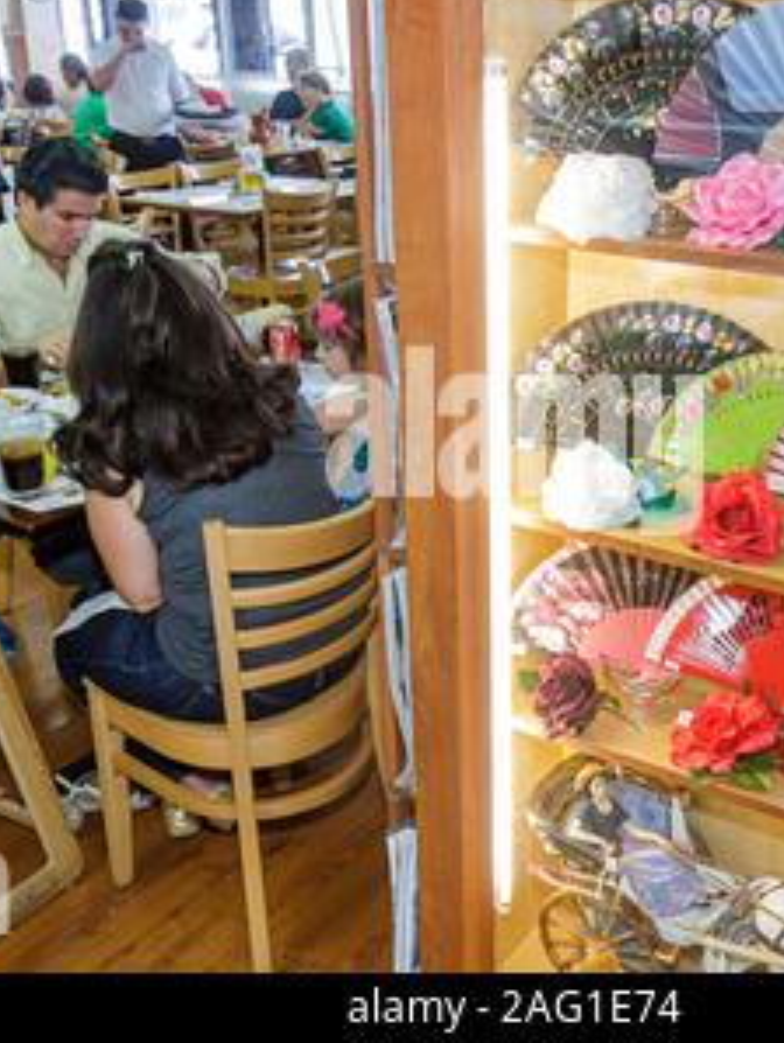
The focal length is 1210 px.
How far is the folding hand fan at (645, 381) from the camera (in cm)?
172.0
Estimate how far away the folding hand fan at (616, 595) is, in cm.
181.2
